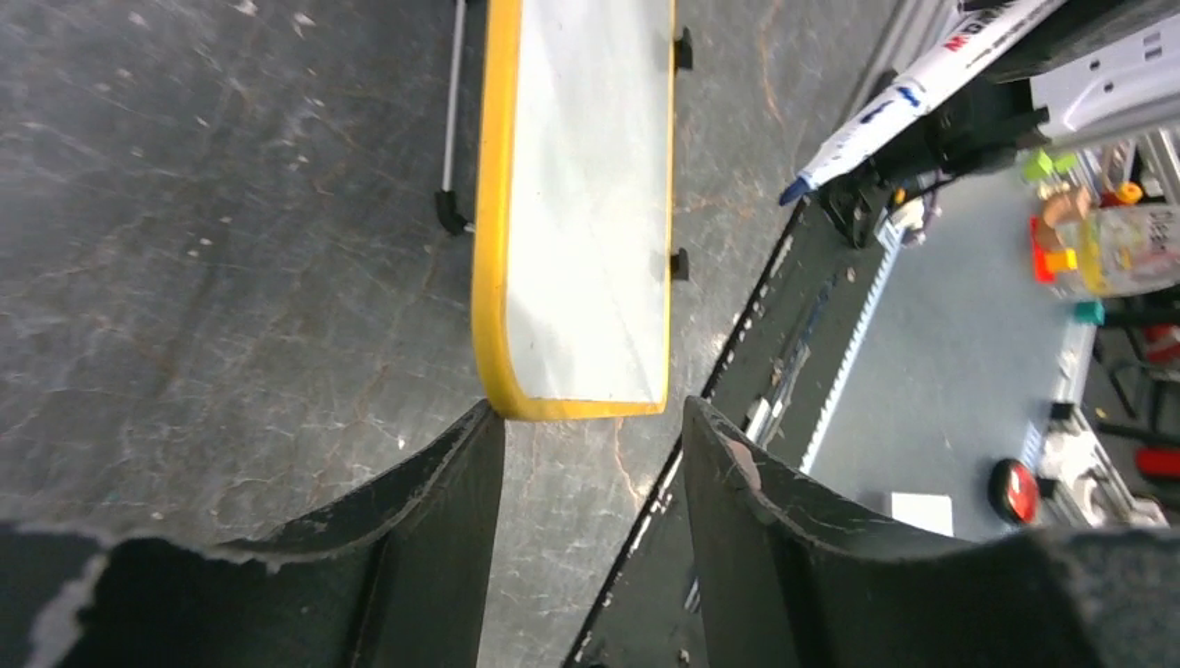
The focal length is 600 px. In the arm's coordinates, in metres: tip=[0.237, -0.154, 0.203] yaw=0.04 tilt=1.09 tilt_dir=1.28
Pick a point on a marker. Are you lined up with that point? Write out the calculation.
Marker: at (994, 27)
Going straight down, the gripper lands at: (560, 411)
Error right in the picture ≈ 0.049 m
Error up in the picture ≈ 0.076 m
Picture right, in the arm's axes = (cos(yaw), sin(yaw)) = (cos(0.04), sin(0.04)) = (0.999, 0.040)
Picture up, in the arm's axes = (-sin(yaw), cos(yaw)) = (-0.040, 0.999)
Move = error right × picture right + error up × picture up = 0.049 × (0.999, 0.040) + 0.076 × (-0.040, 0.999) = (0.046, 0.078) m
Target = tip + move = (0.237, -0.154) + (0.046, 0.078) = (0.283, -0.076) m
Distance to move = √(0.046² + 0.078²) = 0.091 m
Lined up (within 0.02 m)? 0.091 ≥ 0.02, so no
